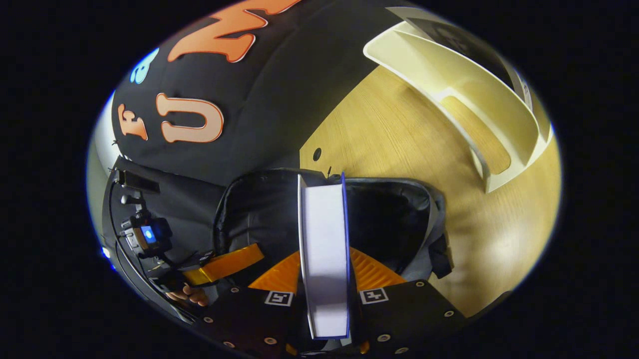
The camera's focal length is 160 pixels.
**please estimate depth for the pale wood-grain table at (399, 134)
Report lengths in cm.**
30.9 centimeters

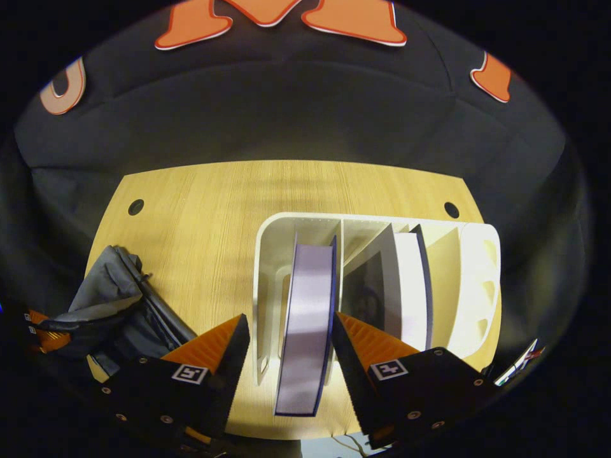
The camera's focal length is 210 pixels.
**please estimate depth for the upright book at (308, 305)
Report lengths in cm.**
13.0 centimeters

